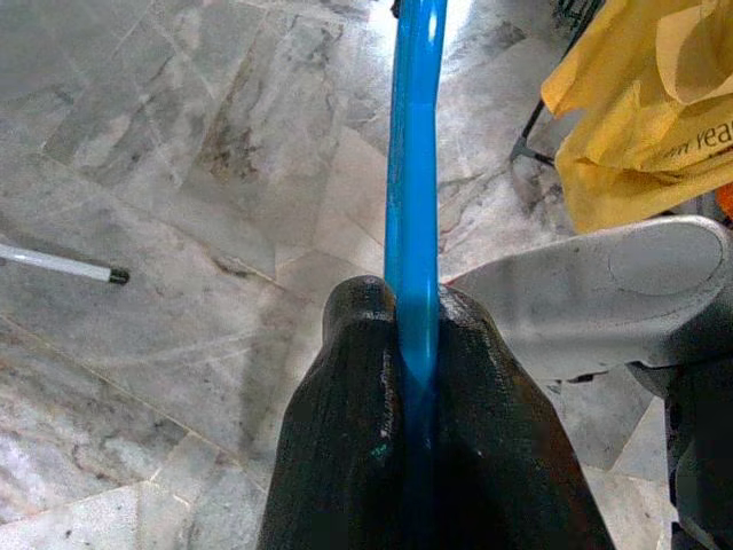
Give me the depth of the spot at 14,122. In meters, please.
0.946 m
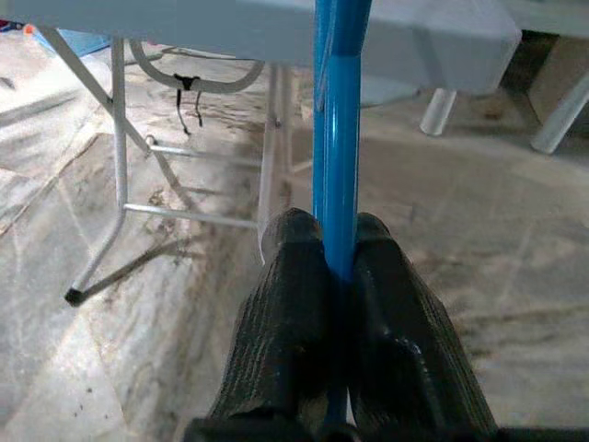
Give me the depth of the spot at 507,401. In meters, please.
0.786 m
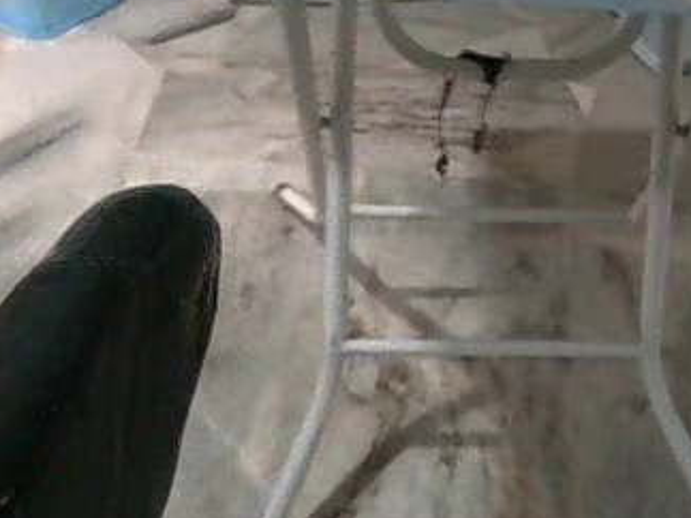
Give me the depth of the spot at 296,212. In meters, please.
1.233 m
